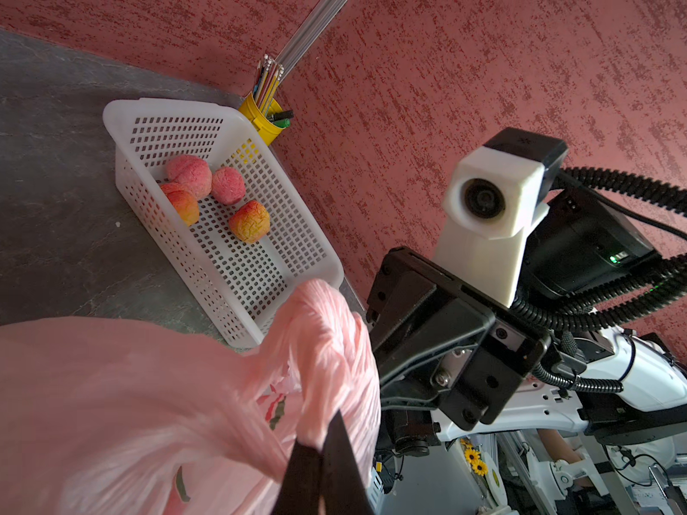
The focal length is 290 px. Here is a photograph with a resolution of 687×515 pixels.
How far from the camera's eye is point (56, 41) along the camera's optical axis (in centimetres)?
40.5

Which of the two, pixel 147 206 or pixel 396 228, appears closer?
pixel 147 206

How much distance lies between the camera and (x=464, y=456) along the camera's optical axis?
0.83 metres

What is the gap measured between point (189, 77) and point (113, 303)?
1.698 ft

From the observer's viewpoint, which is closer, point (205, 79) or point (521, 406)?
point (521, 406)

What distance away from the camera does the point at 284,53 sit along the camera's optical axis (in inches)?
28.48

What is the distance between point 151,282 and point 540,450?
1511 mm

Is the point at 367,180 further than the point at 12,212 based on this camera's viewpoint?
Yes

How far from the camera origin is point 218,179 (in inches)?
18.58

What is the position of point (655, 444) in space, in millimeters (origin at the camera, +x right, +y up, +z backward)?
(388, -219, -397)

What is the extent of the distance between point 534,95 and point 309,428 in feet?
2.39

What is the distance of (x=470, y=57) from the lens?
0.62 meters

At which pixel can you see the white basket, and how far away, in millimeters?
[161,105], 359 millimeters

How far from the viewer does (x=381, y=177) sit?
29.40 inches

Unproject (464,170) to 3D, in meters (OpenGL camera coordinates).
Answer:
(0.056, 0.038, -0.140)

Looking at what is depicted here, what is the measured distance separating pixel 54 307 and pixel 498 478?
1143 millimetres

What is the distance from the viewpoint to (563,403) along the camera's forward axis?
407mm

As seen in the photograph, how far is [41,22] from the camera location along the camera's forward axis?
376 millimetres
